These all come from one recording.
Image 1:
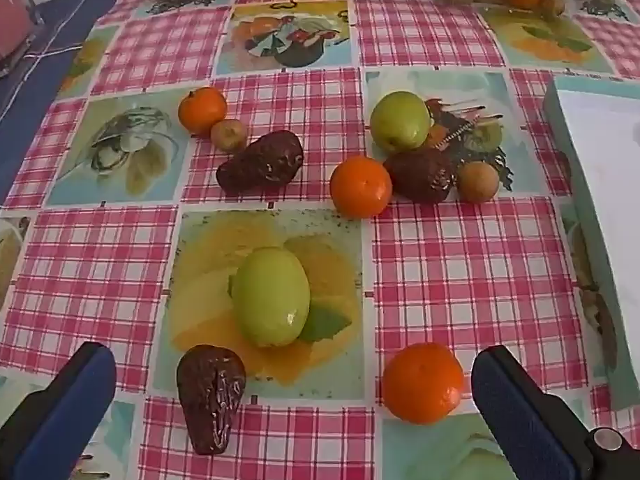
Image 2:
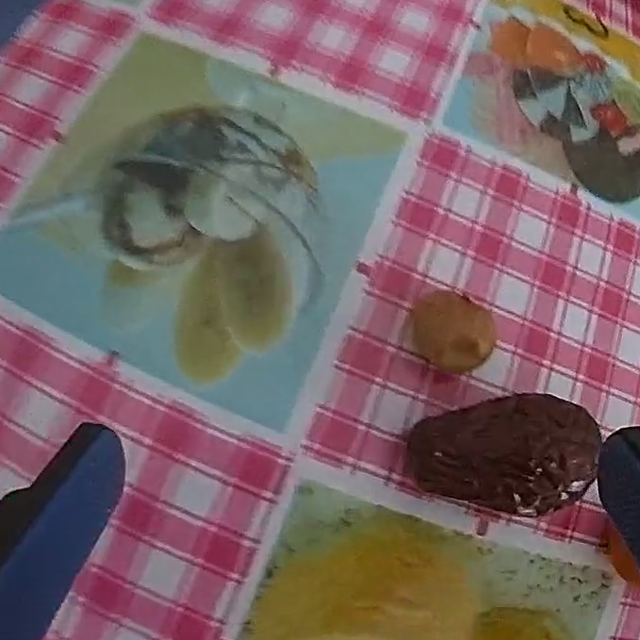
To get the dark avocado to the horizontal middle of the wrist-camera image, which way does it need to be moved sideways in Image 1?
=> right
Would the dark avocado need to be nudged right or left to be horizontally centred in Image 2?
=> left
